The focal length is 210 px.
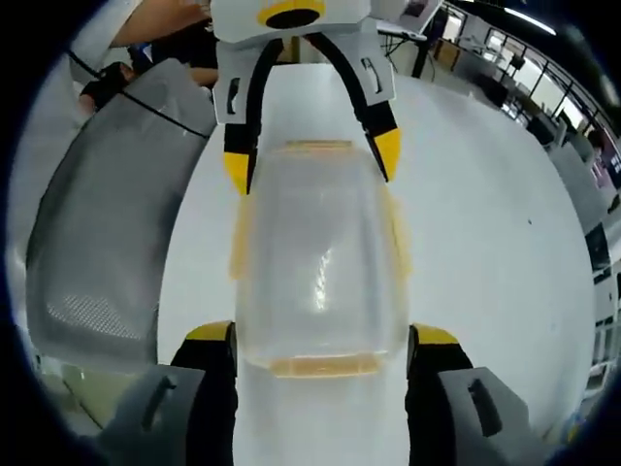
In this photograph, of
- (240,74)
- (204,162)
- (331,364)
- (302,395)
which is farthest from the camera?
(204,162)

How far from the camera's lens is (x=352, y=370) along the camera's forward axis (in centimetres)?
12.1

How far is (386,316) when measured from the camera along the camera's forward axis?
14.5cm

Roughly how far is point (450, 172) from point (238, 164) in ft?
0.97

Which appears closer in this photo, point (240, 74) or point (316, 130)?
point (240, 74)

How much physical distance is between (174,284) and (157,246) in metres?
0.08

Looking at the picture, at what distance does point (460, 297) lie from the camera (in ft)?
0.60

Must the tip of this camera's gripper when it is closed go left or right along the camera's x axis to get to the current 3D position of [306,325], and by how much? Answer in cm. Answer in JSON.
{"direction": "left", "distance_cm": 2.0}

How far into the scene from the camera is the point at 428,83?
42.7 centimetres

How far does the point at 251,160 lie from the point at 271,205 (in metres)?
0.04

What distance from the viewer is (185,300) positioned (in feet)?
0.59

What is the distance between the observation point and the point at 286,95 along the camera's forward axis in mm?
332

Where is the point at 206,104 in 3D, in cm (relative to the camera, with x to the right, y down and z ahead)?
(-20.5, -24.2, 27.7)

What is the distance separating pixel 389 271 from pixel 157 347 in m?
0.26

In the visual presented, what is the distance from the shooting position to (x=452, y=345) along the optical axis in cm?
7.4

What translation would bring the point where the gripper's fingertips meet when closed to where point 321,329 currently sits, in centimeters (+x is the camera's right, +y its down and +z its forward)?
(-0.9, 1.3, 1.3)

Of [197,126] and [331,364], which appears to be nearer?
[331,364]

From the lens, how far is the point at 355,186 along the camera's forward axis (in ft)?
0.57

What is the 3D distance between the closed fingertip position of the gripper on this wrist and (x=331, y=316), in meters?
0.02

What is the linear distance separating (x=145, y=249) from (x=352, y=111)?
38.8 cm

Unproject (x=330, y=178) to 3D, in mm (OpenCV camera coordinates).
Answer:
(10, -51, 175)

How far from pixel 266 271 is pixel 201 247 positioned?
0.345 feet

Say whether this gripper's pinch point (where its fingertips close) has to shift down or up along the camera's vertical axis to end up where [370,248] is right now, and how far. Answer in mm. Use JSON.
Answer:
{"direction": "up", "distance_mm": 46}

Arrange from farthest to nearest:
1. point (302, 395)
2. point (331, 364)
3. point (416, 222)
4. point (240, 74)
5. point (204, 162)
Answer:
point (204, 162) > point (416, 222) > point (302, 395) > point (331, 364) > point (240, 74)

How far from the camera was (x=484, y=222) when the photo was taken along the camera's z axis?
0.23 m

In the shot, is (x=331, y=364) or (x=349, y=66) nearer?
(x=349, y=66)

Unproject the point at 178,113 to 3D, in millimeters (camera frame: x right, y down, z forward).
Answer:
(-227, -199, 228)
